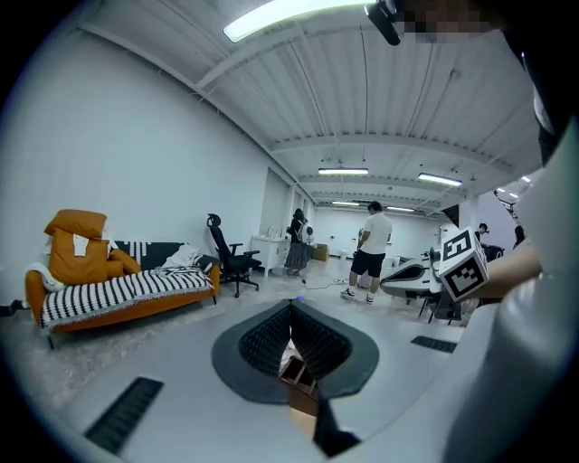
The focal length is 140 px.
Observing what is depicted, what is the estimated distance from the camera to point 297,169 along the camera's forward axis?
3901 mm

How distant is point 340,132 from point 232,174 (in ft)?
6.838

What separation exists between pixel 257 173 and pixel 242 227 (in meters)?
1.214

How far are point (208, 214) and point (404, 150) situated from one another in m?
3.713

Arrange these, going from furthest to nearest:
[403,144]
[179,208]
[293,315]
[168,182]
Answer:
1. [403,144]
2. [179,208]
3. [168,182]
4. [293,315]

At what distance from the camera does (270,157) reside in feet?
10.096

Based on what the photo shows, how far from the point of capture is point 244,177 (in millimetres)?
2425

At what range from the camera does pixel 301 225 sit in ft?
9.436

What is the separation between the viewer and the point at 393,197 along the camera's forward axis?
4.495 meters

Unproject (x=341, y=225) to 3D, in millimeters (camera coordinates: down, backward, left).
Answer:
(-333, -5640, -2295)

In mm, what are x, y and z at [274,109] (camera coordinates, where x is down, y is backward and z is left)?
(-1994, -1758, 215)

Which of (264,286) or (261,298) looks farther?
(264,286)

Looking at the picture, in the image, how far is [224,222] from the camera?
215.3 centimetres

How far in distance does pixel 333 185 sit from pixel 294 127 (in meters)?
2.957

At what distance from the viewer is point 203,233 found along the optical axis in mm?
1806

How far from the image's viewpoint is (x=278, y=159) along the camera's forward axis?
3120mm

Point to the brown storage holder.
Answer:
(292, 369)

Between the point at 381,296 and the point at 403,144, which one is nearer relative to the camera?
the point at 403,144
